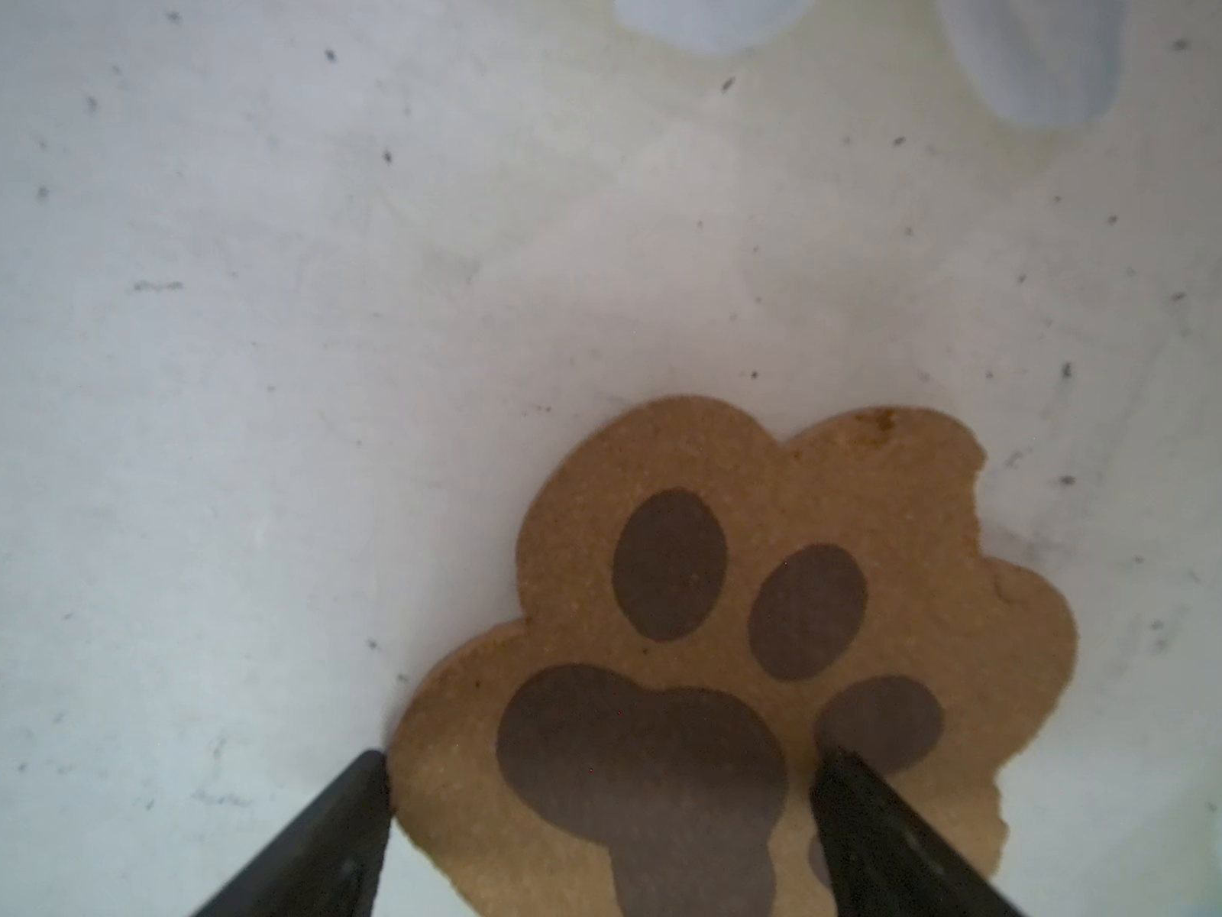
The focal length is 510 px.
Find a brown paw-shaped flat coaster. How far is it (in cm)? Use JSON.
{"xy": [800, 475], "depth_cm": 9.1}
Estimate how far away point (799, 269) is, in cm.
8.8
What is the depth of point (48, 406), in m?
0.082
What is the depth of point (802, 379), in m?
0.091
